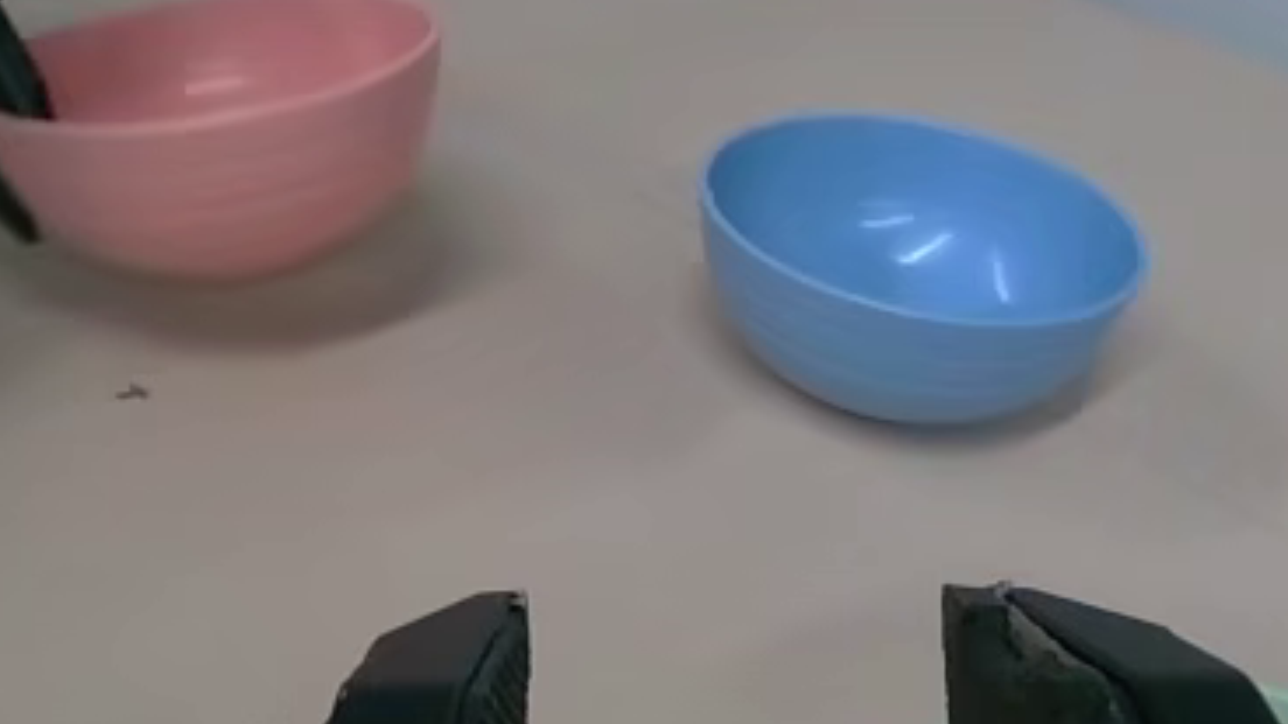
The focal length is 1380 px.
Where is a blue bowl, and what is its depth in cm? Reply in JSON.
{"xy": [922, 271], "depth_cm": 44.9}
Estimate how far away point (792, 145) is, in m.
0.43
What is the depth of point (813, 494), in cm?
36.9
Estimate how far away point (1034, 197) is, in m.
0.44
